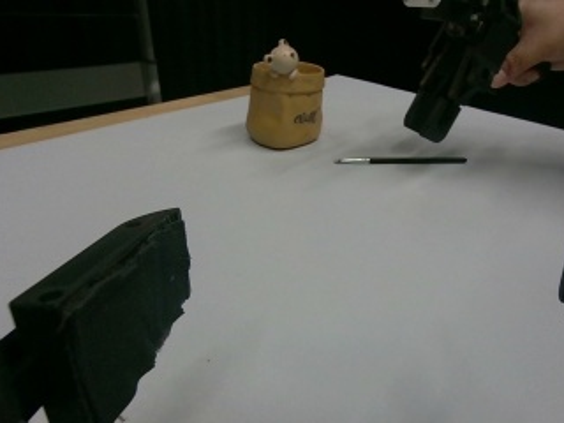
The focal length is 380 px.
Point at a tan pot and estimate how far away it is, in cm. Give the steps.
Position in the image: (284, 108)
Edges: (249, 103), (322, 107)
Apparent size = √((322 − 249)² + (107 − 103)²) = 73 px
Physical size ≈ 7.6 cm
Depth = focal length × physical size / apparent size = 380 × 7.6 / 73 = 39.6 cm
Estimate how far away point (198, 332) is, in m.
0.197
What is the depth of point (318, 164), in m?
0.388
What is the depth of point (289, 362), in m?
0.187
